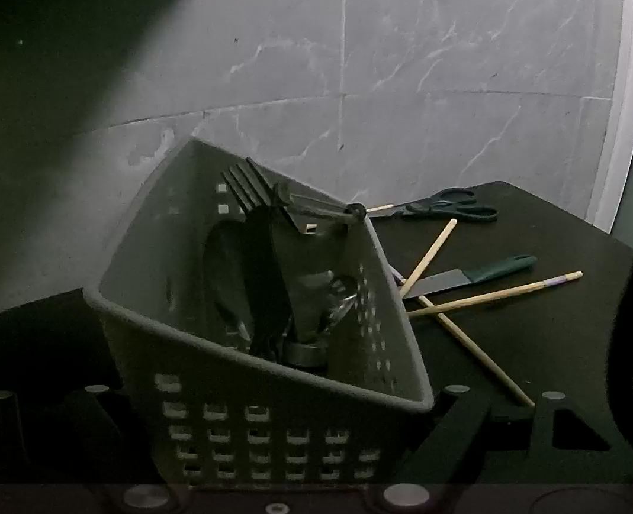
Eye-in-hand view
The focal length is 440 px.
**Which one is farther, camera-wise: the surface at (614,195) or the surface at (455,59)?
A) the surface at (614,195) B) the surface at (455,59)**
A

**Along the optical axis, what's the offset from the surface at (485,232) to the surface at (505,161)?
A) 31.7cm B) 15.3cm**
B

**Less than 50cm between the lens and the surface at (244,32)?
A) Yes B) No**
A

**Estimate the depth separation of the surface at (414,134) relative to the surface at (546,309).
A) 14.6cm B) 24.1cm C) 39.9cm**
A

